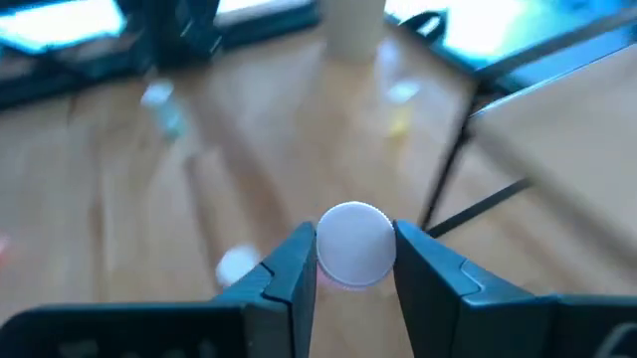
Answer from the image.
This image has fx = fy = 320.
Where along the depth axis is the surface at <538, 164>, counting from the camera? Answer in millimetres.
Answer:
168 mm
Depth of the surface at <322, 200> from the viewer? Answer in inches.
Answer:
13.4 in
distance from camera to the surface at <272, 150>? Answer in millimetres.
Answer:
392 mm
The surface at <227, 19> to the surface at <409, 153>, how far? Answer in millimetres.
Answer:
448 mm
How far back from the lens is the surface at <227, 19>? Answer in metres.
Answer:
0.599 m
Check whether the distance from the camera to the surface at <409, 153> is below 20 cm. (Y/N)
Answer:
N
